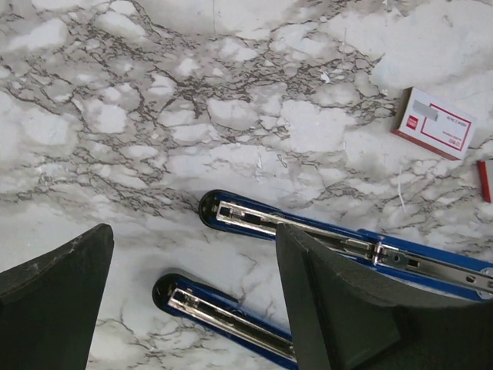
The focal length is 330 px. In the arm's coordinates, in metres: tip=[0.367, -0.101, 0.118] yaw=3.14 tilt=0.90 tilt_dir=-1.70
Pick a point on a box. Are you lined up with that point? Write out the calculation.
Box: at (434, 125)
Spot straight below the gripper: (178, 216)
Gap right in the picture ≈ 0.213 m
Gap up in the picture ≈ 0.074 m
Picture right, in the arm's axes = (cos(yaw), sin(yaw)) = (cos(3.14), sin(3.14)) = (-1.000, 0.002)
Picture up, in the arm's axes = (-sin(yaw), cos(yaw)) = (-0.002, -1.000)
Move = gap right × picture right + gap up × picture up = 0.213 × (-1.000, 0.002) + 0.074 × (-0.002, -1.000) = (-0.213, -0.074) m
Target = tip + move = (0.367, -0.101) + (-0.213, -0.074) = (0.154, -0.175) m
Length of the move = √((-0.213)² + (-0.074)²) = 0.225 m
Lined up (within 0.02 m)? 0.225 ≥ 0.02, so no
